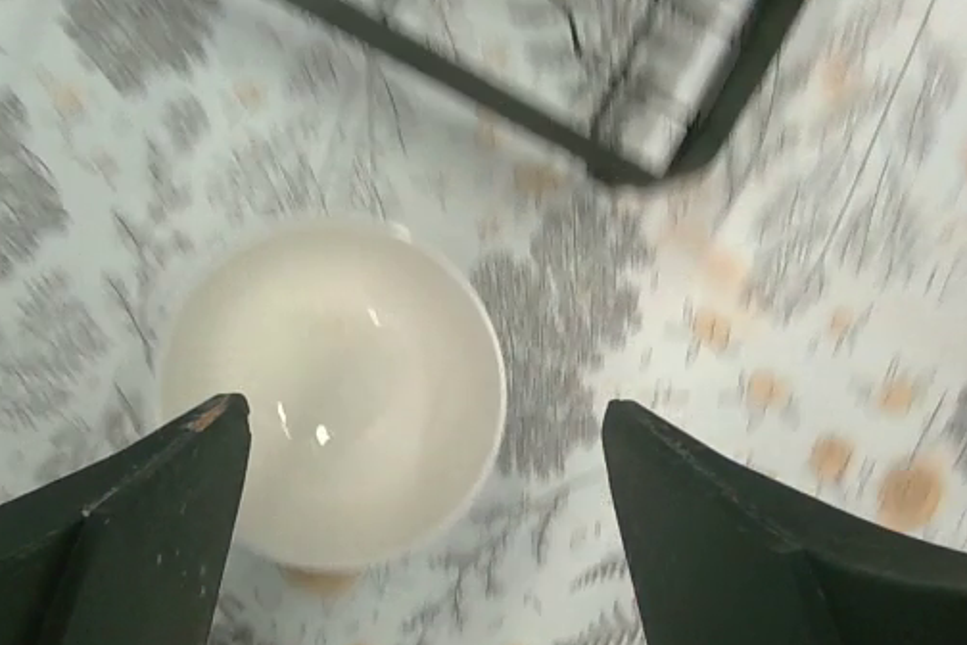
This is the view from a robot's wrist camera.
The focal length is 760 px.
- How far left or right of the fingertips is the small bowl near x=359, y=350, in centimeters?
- 3 centimeters to the left.
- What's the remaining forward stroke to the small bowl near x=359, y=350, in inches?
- ~4 inches.
